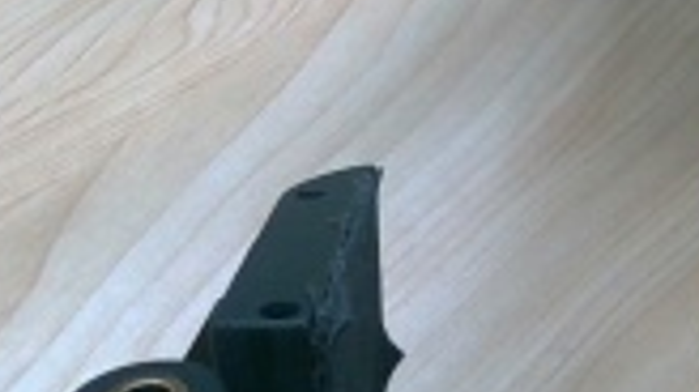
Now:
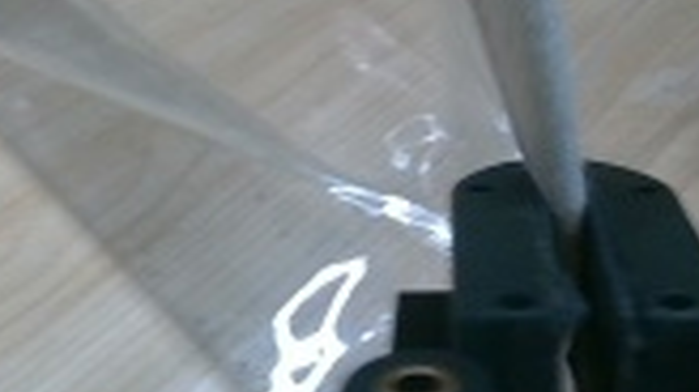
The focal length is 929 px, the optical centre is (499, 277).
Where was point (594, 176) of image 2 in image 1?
on the gripper
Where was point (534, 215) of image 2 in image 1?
on the gripper
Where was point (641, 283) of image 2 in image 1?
on the gripper
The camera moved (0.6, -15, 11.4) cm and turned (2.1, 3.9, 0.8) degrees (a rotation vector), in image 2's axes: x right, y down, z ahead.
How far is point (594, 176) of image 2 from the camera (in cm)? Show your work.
Match in image 1: it moves with the camera, so can't triangulate
Depth by eye: about 11.7 cm
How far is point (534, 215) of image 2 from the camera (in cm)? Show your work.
Match in image 1: it moves with the camera, so can't triangulate
Depth by eye: about 10.4 cm
